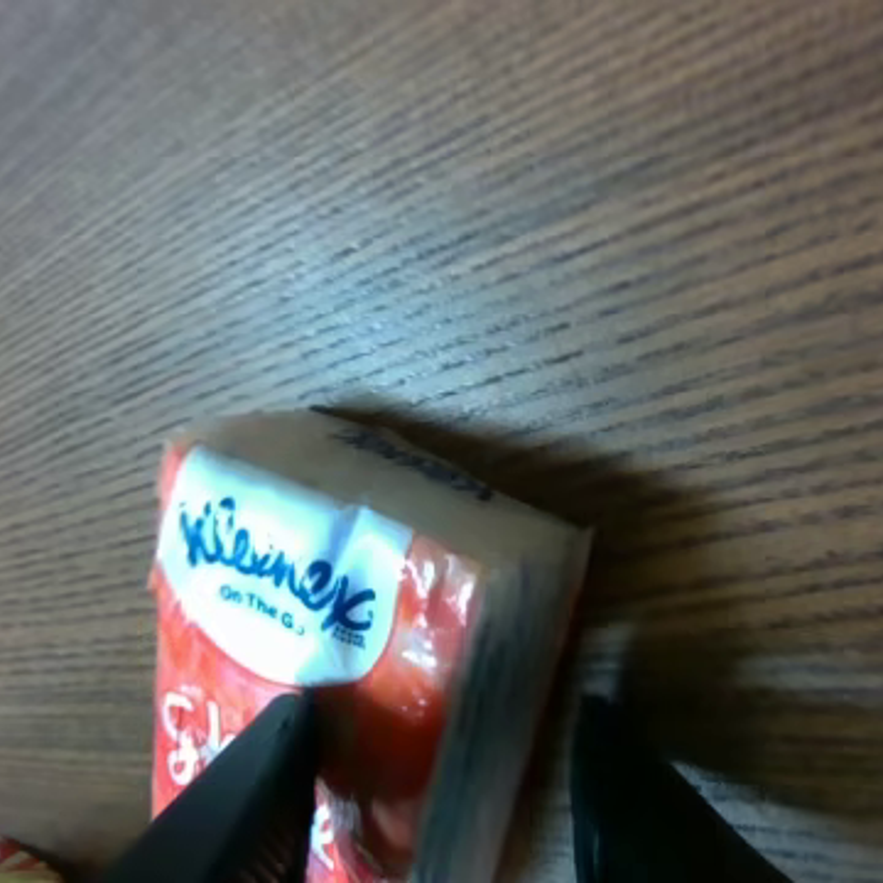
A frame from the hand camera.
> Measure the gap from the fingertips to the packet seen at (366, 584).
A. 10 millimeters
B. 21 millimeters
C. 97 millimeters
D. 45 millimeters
B
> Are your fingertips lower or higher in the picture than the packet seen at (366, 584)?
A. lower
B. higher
A
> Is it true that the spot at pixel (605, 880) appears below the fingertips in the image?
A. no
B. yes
B
